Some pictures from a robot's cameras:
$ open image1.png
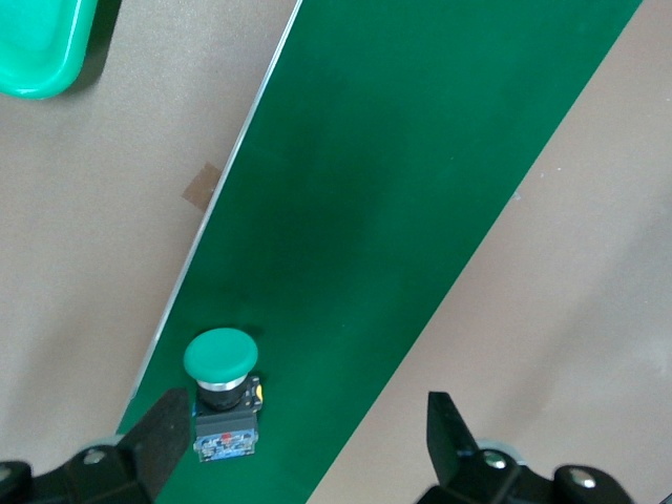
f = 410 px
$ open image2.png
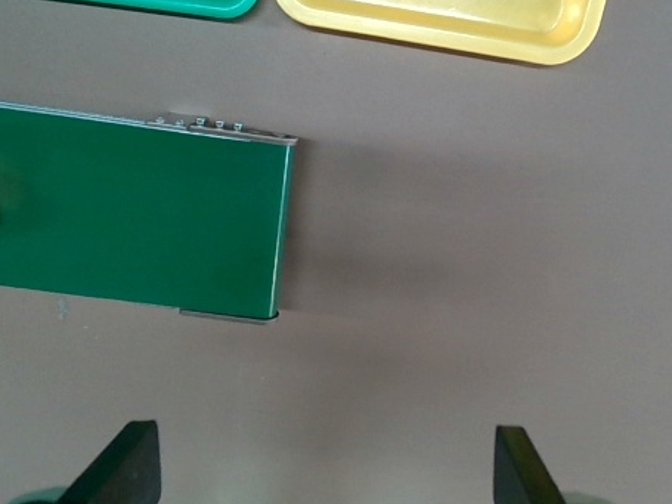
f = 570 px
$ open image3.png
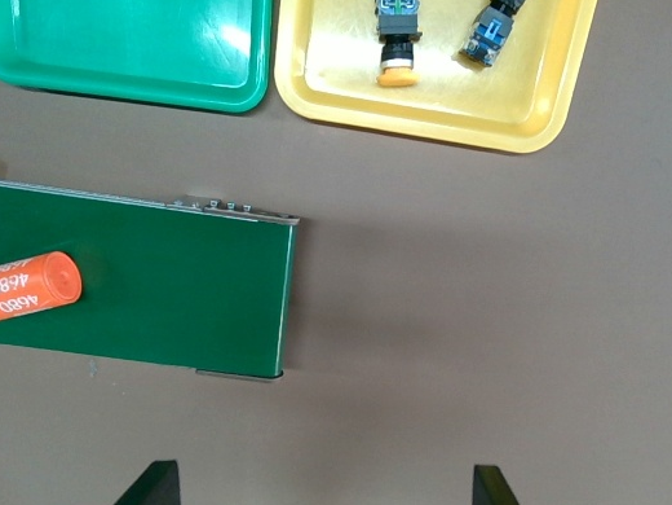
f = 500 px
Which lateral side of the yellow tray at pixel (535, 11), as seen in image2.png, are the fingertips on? Left
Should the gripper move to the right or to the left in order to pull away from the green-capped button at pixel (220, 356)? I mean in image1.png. Right
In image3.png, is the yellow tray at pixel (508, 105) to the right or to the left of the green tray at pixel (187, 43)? Right
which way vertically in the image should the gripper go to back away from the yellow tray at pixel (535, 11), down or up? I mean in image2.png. Down
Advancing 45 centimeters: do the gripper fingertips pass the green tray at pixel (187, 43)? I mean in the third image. Yes
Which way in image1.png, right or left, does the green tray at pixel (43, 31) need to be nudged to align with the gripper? Right
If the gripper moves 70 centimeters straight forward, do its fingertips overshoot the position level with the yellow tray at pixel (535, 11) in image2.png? Yes
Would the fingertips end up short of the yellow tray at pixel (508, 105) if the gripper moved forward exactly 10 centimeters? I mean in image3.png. Yes
